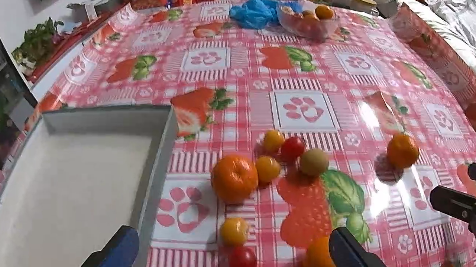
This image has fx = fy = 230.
What's the grasp width for the orange at [233, 177] in inches?

around 1.4 inches

I want to know how far the grey-walled white tray at [88, 171] is from the small red tomato at [241, 259]. Use inches.

around 7.4 inches

What is the distance between the camera and the small red tomato at [241, 259] in inches?

around 6.1 inches

Which is further off, the grey-walled white tray or the orange at [233, 177]?

the grey-walled white tray

